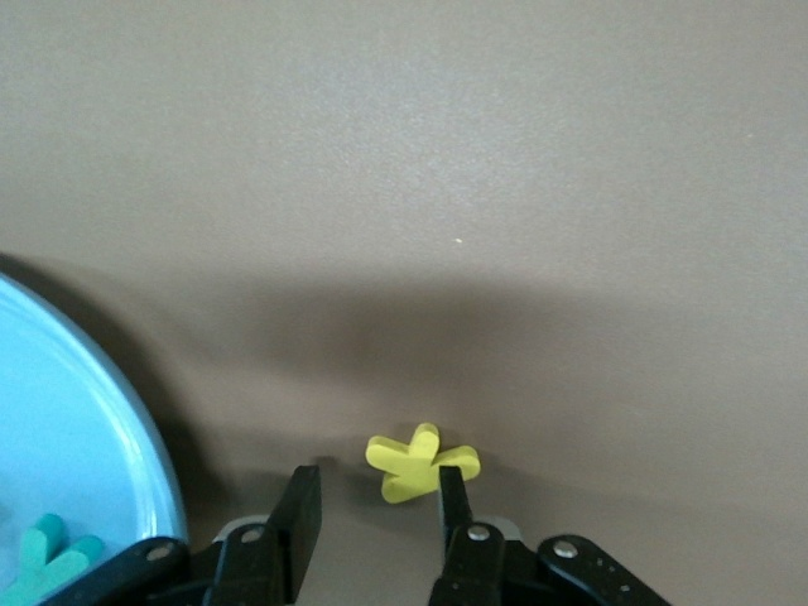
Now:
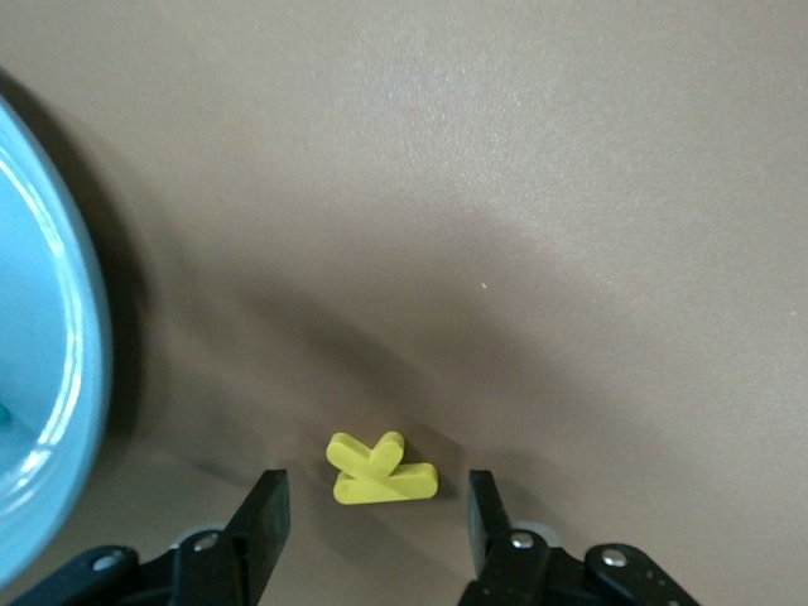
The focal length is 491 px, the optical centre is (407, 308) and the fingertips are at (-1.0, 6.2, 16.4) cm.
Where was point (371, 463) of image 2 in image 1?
[411, 457]
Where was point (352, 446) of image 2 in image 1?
[390, 445]
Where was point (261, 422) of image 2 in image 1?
[309, 439]
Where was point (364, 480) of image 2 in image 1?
[407, 475]
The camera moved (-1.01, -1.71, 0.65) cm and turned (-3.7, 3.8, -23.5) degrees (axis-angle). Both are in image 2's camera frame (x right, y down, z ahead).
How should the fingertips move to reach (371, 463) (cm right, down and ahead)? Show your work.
Match in image 1: (411, 457)
Lens distortion: small
Without the rotation = (411, 457) rotated by (3.7, -3.8, 23.5) degrees = (327, 407)
Disparity in y = 407 - 463 = -56 px
Pixels from centre = 407 - 308 = 99 px
Depth = (focal length * move down - pixels from centre * move ahead) / disparity = (491 * (-1.71) - 99 * 0.65) / (-56) = (-839.61 - 64.35) / (-56) = -903.96 / (-56) = 16.1 cm
Right of the camera = (x - centre x) * depth / focal length = (371 - 407) * 16.1 / 491 = -1.2 cm
Down from the camera = (y - centre y) * depth / focal length = (463 - 308) * 16.1 / 491 = 5.1 cm
Offset = (right, down, depth) - fingertips = (-1.2, 5.1, 16.1) - (-1.0, 6.2, 16.4) = (-0.2, -1.1, -0.3) cm
Between the fingers? maybe
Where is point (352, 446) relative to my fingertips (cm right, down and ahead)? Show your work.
Match in image 1: (390, 445)
Lens distortion: small
Without the rotation = (390, 445) rotated by (3.7, -3.8, 23.5) degrees = (312, 389)
Disparity in y = 389 - 446 = -57 px
Pixels from centre = 389 - 308 = 81 px
Depth = (focal length * move down - pixels from centre * move ahead) / disparity = (491 * (-1.71) - 81 * 0.65) / (-57) = (-839.61 - 52.65) / (-57) = -892.26 / (-57) = 15.7 cm
Right of the camera = (x - centre x) * depth / focal length = (352 - 407) * 15.7 / 491 = -1.8 cm
Down from the camera = (y - centre y) * depth / focal length = (446 - 308) * 15.7 / 491 = 4.4 cm
Offset = (right, down, depth) - fingertips = (-1.8, 4.4, 15.7) - (-1.0, 6.2, 16.4) = (-0.8, -1.8, -0.7) cm
Between the fingers? no
